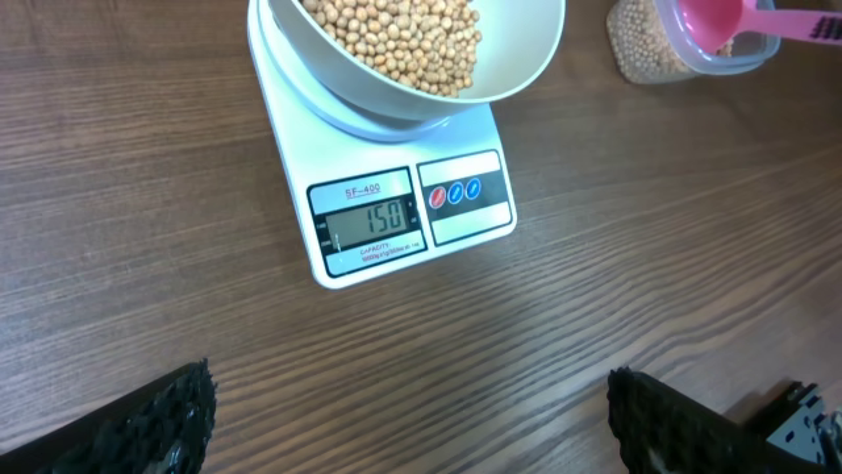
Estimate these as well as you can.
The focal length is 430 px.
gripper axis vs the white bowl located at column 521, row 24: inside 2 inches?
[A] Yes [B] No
B
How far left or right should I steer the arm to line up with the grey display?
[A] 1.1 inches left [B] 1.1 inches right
A
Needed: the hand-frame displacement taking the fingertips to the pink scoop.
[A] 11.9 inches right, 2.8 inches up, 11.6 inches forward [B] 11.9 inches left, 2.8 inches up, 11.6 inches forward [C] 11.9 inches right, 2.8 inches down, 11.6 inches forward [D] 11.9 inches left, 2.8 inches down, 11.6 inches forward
A
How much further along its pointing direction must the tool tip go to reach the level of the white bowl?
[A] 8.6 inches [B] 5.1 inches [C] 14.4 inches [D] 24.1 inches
A
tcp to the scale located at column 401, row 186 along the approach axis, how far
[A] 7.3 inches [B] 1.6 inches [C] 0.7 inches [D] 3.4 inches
A
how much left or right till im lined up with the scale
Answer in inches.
0.5 inches left
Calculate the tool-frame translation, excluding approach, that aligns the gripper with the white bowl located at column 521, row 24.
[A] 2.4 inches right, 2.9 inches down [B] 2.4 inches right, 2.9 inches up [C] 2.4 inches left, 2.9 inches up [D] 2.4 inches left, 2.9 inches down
B
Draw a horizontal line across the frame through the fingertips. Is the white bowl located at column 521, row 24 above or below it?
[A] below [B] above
B
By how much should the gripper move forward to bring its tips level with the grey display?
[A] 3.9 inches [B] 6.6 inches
B
